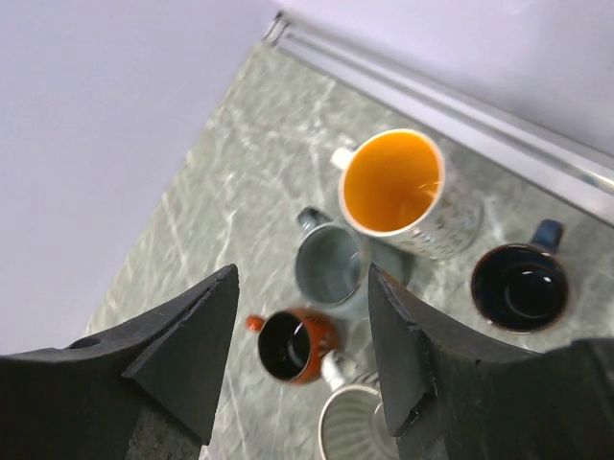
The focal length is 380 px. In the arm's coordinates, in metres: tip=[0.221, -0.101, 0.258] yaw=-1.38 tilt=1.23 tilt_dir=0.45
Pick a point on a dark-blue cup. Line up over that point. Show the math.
Dark-blue cup: pixel (518, 288)
Spot straight below the gripper: (476, 306)
Error right in the picture: about 0.040 m
Error up in the picture: about 0.012 m
Picture right, in the arm's axes = (cos(yaw), sin(yaw)) = (cos(-1.38), sin(-1.38)) = (0.190, -0.982)
Picture up, in the arm's axes = (-sin(yaw), cos(yaw)) = (0.982, 0.190)
Move = error right * picture right + error up * picture up = 0.040 * (0.190, -0.982) + 0.012 * (0.982, 0.190) = (0.019, -0.037) m
Target = tip + move = (0.221, -0.101) + (0.019, -0.037) = (0.240, -0.138) m
Length of the move = sqrt(0.019^2 + (-0.037)^2) = 0.042 m
Lined up to begin with (within 0.02 m)? 0.042 >= 0.02, so no
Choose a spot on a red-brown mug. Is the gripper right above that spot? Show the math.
Red-brown mug: pixel (293, 346)
Spot straight below the gripper: (476, 306)
Error right in the picture: about -0.202 m
Error up in the picture: about -0.039 m
Picture right, in the arm's axes = (cos(yaw), sin(yaw)) = (cos(-1.38), sin(-1.38)) = (0.190, -0.982)
Picture up, in the arm's axes = (-sin(yaw), cos(yaw)) = (0.982, 0.190)
Move = error right * picture right + error up * picture up = -0.202 * (0.190, -0.982) + (-0.039) * (0.982, 0.190) = (-0.077, 0.191) m
Target = tip + move = (0.221, -0.101) + (-0.077, 0.191) = (0.144, 0.090) m
Length of the move = sqrt((-0.077)^2 + 0.191^2) = 0.206 m
Lined up (within 0.02 m)? 0.206 >= 0.02, so no
